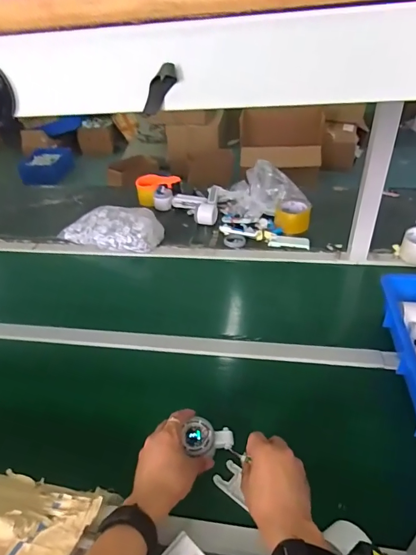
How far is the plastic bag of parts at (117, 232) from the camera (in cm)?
113.0
